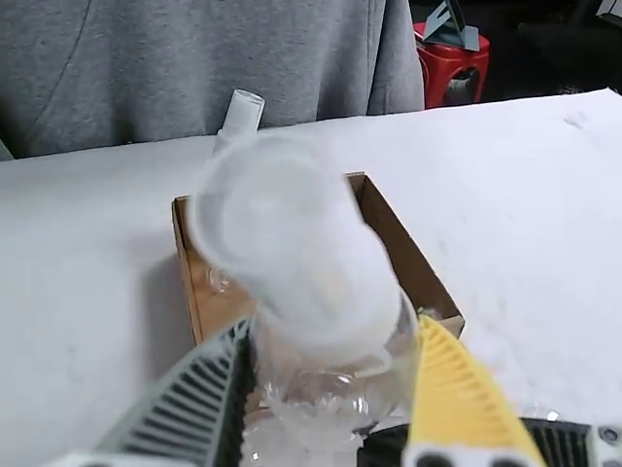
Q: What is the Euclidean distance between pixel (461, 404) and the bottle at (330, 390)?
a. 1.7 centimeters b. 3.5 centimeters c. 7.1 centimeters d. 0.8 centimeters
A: b
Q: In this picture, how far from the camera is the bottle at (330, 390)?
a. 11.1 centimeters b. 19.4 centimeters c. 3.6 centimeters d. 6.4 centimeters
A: a
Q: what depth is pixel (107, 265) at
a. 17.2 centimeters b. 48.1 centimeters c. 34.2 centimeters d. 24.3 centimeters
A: c
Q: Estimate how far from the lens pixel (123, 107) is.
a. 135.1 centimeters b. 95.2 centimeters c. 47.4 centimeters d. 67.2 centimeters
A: c
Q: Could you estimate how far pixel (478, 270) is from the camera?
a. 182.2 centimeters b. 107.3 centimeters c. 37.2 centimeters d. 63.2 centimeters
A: c
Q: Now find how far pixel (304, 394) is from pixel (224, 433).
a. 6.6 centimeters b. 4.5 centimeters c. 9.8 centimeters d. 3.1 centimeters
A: d
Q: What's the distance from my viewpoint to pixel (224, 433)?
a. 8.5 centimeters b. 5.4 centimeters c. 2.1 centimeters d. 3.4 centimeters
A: a
